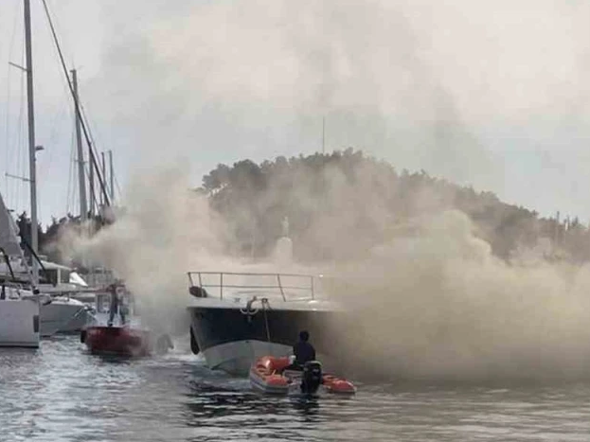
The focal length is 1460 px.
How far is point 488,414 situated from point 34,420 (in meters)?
9.49

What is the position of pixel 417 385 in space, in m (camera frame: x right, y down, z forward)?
(3.23, 4.35, 38.62)

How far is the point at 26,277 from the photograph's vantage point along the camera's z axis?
66173mm

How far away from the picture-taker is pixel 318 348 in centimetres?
4136

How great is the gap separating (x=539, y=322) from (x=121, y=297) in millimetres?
28732

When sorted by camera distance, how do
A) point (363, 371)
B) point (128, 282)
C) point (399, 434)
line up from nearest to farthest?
1. point (399, 434)
2. point (363, 371)
3. point (128, 282)

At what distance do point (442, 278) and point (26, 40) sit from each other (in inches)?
978

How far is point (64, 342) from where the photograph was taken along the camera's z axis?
62057 mm

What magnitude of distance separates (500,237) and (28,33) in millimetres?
22576

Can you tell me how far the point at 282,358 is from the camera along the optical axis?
37.3 m

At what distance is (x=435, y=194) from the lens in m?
49.6

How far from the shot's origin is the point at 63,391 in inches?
1429

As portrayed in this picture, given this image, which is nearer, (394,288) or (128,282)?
(394,288)

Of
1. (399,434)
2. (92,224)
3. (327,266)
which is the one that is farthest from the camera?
(92,224)

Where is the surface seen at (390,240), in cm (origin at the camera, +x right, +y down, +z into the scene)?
(307, 64, 4692)

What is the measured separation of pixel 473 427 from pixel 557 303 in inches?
646

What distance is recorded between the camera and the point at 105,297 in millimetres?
72055

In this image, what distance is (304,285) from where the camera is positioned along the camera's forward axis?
160 ft

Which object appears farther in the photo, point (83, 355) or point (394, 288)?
point (83, 355)

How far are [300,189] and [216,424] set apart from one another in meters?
25.7

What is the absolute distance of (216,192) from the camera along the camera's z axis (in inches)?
2337

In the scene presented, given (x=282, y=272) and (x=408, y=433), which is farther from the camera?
(x=282, y=272)

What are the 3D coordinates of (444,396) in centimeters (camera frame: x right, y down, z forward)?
(363, 425, 3546)
